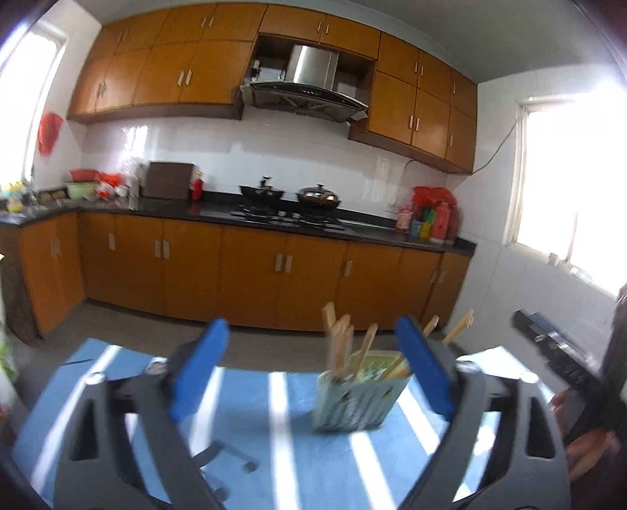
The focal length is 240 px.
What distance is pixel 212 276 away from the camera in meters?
1.370

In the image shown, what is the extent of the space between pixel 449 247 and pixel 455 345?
2.802 ft

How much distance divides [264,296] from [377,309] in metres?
0.811

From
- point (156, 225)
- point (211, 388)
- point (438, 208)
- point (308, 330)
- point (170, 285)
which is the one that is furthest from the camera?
point (438, 208)

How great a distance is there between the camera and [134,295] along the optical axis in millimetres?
1289

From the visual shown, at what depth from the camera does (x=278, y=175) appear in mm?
1810

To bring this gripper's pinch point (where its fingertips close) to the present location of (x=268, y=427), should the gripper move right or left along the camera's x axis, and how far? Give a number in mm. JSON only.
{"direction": "left", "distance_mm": 74}

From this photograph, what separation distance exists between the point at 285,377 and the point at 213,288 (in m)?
1.094

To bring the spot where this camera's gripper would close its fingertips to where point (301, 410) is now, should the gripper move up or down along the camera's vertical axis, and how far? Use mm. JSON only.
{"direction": "down", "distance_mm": 246}

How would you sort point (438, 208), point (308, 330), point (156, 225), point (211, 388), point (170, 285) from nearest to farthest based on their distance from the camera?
1. point (211, 388)
2. point (156, 225)
3. point (170, 285)
4. point (308, 330)
5. point (438, 208)

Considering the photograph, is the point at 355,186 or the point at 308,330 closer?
the point at 308,330

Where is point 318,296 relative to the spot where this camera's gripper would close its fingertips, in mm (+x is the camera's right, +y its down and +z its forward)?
(33, 225, 1421)

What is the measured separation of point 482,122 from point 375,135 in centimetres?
114.5

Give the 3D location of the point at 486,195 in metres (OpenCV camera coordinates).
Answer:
(1.458, -0.514, 1.597)

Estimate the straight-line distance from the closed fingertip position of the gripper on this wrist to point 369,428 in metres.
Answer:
0.357

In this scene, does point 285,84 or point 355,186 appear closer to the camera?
point 285,84

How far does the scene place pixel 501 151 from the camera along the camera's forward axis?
138.0cm

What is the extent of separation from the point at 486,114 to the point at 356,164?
1.388m

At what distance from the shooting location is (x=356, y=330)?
1721mm

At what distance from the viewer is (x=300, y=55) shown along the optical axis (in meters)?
1.272

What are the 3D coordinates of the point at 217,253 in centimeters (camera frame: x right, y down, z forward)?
(-55.8, -1.5, 133.5)

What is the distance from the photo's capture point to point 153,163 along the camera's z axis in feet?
4.950

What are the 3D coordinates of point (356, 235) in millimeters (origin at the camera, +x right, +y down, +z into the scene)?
(272, -132, 1489)

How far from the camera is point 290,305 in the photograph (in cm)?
153.4

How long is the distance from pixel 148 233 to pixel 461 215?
2466 millimetres

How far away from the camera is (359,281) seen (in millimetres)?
1575

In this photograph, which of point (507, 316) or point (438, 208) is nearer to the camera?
point (507, 316)
